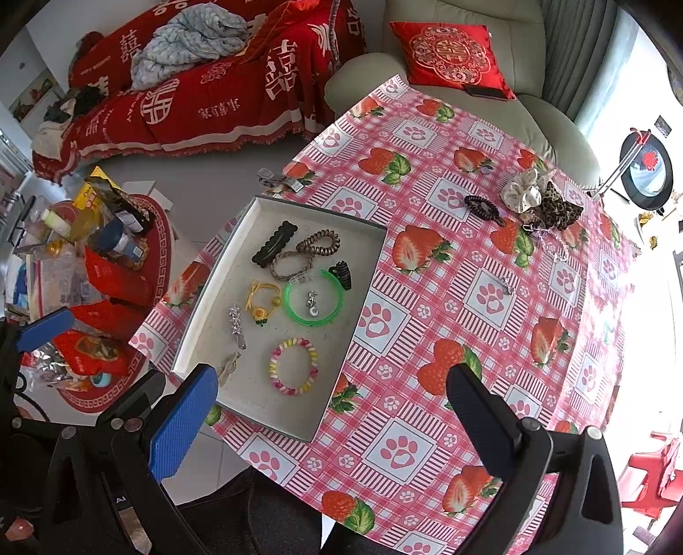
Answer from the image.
Seen from the camera, pixel (x=156, y=154) lies at a depth of 114.9 centimetres.
From the viewpoint of this photo, pixel (x=431, y=181) is 42.7 centimetres away.
From where the picture was taken, pixel (x=427, y=483) is about 26.0 centimetres away.
The photo places pixel (x=425, y=413) at a depth of 29.6 centimetres.
The z-distance from the camera to pixel (x=253, y=206) is 39.3 centimetres.
The distance from the camera to pixel (x=496, y=274) is 36.0 centimetres.
Between pixel (x=156, y=154) and pixel (x=427, y=483), the distance is 174.9 centimetres.
